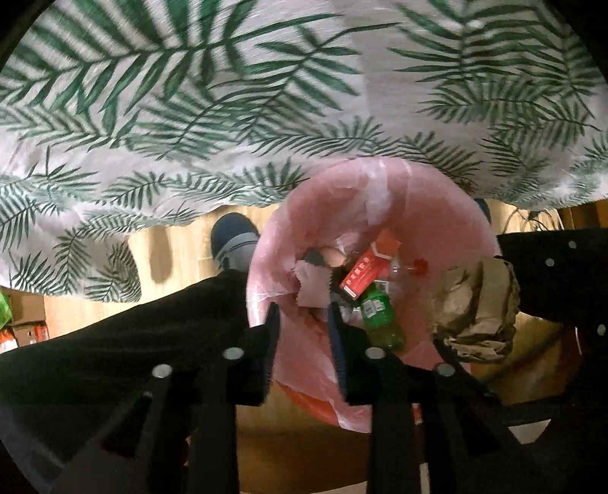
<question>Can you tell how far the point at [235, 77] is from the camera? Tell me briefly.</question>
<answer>Around 7.3 cm.</answer>
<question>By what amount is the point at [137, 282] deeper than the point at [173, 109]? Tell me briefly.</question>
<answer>About 27.3 cm further away.</answer>
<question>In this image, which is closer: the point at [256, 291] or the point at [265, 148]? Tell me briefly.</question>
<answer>Should be the point at [265, 148].</answer>
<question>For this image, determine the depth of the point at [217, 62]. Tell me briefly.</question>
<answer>Roughly 6.1 cm.</answer>
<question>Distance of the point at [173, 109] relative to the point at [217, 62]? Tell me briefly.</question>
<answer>About 3.6 cm apart.</answer>
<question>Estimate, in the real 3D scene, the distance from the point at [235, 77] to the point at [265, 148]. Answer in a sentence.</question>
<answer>That's roughly 8.3 cm.</answer>
